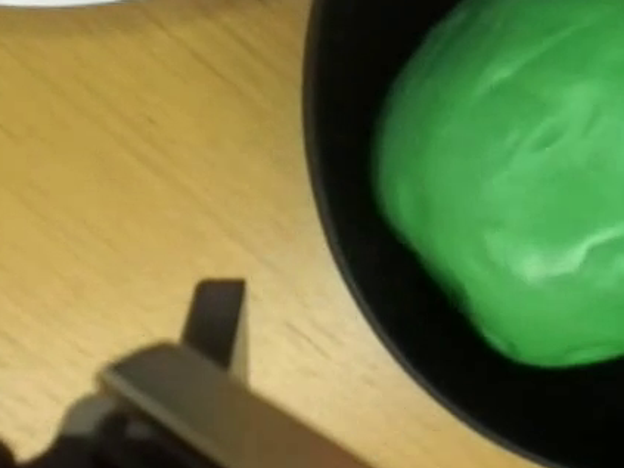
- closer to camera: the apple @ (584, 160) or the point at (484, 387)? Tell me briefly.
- Looks like the apple @ (584, 160).
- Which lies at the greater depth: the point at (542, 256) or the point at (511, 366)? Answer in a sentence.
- The point at (511, 366) is further.
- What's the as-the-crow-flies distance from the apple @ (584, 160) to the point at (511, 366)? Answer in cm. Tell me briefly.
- About 7.2 cm apart.
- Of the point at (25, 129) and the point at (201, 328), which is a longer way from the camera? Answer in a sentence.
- The point at (25, 129) sits farther back.
